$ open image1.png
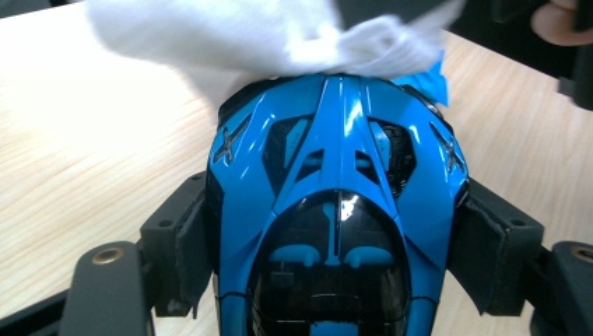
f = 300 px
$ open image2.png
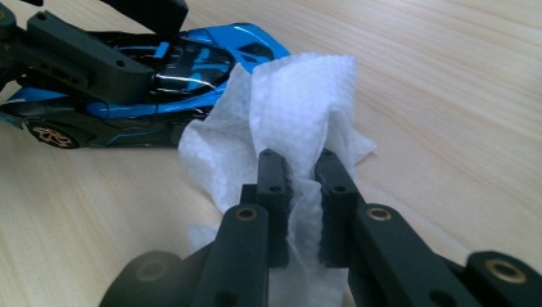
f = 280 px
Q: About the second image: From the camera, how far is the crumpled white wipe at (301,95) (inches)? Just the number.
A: 3.2
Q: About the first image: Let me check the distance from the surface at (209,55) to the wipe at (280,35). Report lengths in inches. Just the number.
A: 0.7
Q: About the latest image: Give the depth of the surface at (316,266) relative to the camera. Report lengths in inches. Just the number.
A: 3.1
